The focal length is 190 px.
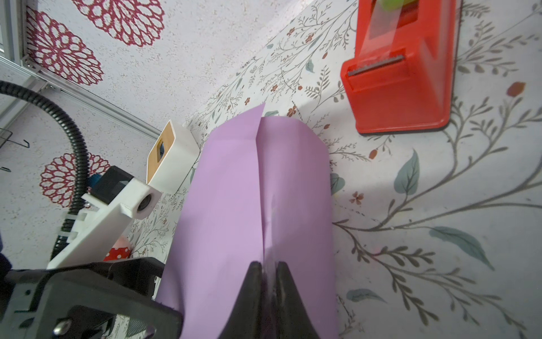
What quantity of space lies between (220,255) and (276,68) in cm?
31.3

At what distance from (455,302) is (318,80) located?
0.761 ft

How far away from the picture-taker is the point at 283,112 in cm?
27.8

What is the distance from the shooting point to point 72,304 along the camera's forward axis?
114 mm

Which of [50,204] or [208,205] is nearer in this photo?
[208,205]

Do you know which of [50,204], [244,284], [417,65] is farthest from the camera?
[50,204]

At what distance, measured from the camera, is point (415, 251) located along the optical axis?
119 millimetres

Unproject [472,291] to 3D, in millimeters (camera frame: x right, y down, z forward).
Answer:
(106, 61, 98)

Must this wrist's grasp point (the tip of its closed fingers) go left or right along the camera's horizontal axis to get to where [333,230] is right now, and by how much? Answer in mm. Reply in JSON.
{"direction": "right", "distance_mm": 54}

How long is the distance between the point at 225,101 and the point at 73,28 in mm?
425

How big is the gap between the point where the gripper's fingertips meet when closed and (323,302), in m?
0.05

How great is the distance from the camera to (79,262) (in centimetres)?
16.2

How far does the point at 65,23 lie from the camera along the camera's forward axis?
0.47 m

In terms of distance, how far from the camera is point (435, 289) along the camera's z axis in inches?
4.23

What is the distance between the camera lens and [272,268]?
0.10m

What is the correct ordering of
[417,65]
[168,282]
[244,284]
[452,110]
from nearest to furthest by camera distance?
[244,284]
[417,65]
[452,110]
[168,282]

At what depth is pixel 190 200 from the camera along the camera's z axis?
6.97 inches

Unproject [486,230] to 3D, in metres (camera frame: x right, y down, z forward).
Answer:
(0.119, 0.033, 0.103)

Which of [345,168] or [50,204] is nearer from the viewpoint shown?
[345,168]

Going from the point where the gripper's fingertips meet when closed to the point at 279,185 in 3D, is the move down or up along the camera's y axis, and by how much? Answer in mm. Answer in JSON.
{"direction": "up", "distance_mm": 39}

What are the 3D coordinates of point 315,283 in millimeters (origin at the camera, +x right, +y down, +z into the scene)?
(29, 67, 117)

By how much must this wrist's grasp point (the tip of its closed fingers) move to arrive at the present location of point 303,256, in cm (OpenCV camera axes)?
(2.1, 0.1, 2.0)

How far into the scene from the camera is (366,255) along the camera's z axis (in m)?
0.14

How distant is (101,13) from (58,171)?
0.43m

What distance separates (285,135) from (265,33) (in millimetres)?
409

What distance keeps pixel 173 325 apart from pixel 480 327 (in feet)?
0.57

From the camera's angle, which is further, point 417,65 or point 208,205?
point 208,205
